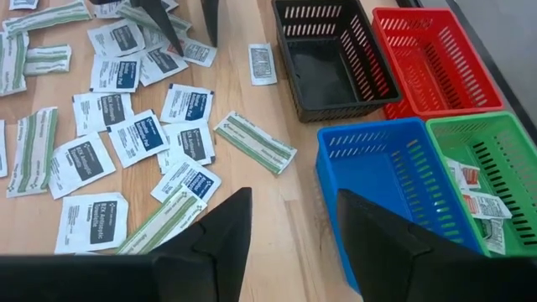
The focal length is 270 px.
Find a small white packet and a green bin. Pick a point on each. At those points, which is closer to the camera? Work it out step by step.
Small white packet: at (92, 231), depth ≈ 24.0 cm
Green bin: at (483, 139), depth ≈ 31.4 cm
Compare the depths: 24.0 < 31.4
Closer: small white packet
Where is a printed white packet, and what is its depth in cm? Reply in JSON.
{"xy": [82, 164], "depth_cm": 26.2}
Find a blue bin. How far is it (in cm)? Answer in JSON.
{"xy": [379, 162], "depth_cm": 30.7}
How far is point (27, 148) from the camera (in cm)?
26.1
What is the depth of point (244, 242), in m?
0.090
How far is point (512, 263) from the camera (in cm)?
3.8
